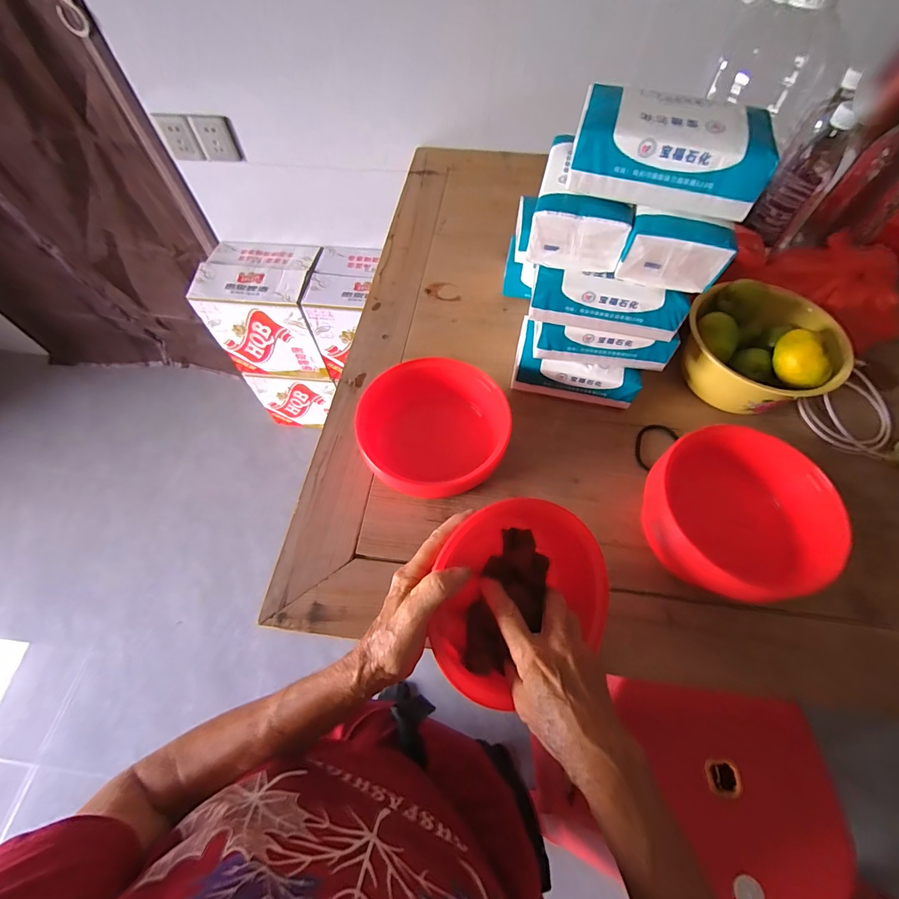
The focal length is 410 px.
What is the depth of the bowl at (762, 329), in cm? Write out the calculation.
Endpoints: (682, 350), (853, 350)
Real size ≈ 22.3 cm
Size in pixels = 853 − 682 = 171 px
Distance = focal length × real size ÷ size in pixels = 410 × 22.3 ÷ 171 = 53.5 cm
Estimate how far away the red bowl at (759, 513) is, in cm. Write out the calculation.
Endpoints: (640, 516), (849, 517)
Real size ≈ 21.7 cm
Size in pixels = √((849 − 640)² + (517 − 516)²) = 209 px
Distance = focal length × real size ÷ size in pixels = 410 × 21.7 ÷ 209 = 42.6 cm
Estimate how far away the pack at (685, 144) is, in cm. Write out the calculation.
Endpoints: (575, 134), (777, 167)
Real size ≈ 18.1 cm
Size in pixels = √((777 − 575)² + (167 − 134)²) = 205 px
Distance = focal length × real size ÷ size in pixels = 410 × 18.1 ÷ 205 = 36.2 cm
